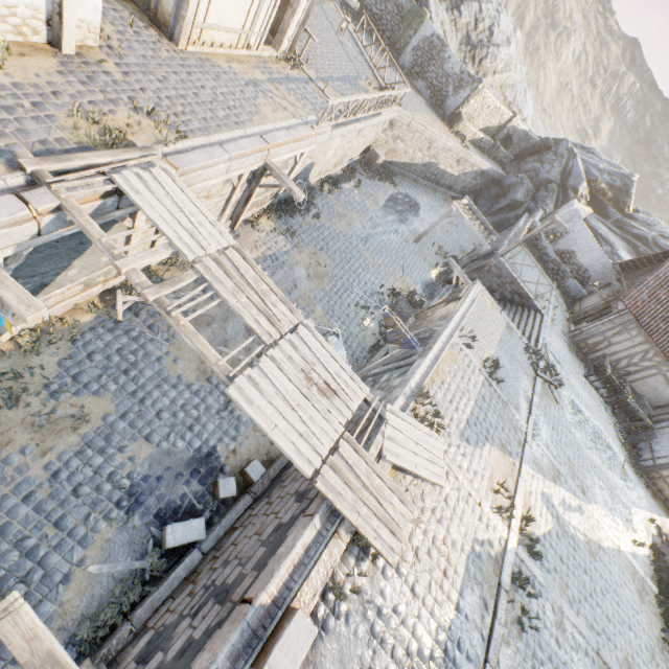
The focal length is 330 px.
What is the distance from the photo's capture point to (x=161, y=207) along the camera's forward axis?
20.5 ft

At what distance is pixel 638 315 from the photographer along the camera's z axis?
1609 centimetres

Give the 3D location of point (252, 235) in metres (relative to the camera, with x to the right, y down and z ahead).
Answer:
(-3.05, -3.67, 12.44)

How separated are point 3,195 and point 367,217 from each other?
51.1ft

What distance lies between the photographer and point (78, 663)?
550cm

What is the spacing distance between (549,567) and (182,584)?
8645mm

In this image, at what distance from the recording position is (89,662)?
4.93 metres

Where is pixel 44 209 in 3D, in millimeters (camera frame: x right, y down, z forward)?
(-4475, -1927, 5160)

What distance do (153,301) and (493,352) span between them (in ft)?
36.7

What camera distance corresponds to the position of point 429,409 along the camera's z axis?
854 cm

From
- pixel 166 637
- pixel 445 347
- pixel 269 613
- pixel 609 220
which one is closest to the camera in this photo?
pixel 269 613

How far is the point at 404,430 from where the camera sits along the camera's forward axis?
7332 mm

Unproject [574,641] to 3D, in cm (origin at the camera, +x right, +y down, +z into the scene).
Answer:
(556, 711, 775)

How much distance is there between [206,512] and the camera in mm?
7520

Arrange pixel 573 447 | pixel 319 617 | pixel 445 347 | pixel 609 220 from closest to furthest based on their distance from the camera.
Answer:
pixel 319 617 < pixel 445 347 < pixel 573 447 < pixel 609 220

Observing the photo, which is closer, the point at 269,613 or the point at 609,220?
the point at 269,613

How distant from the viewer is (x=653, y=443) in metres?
15.9

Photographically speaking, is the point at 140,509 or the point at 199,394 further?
the point at 199,394

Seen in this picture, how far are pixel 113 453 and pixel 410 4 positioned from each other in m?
31.0

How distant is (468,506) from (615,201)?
125 feet

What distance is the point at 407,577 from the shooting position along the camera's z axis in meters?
6.00

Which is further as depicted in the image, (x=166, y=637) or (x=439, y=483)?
(x=439, y=483)

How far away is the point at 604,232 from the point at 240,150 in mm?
32349
